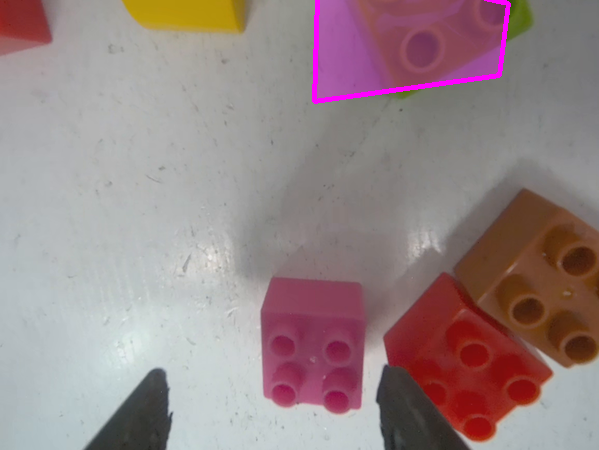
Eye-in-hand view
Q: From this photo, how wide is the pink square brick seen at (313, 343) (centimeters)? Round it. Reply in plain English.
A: Maybe 3 cm.
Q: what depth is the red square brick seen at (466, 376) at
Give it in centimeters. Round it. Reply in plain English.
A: Maybe 10 cm.
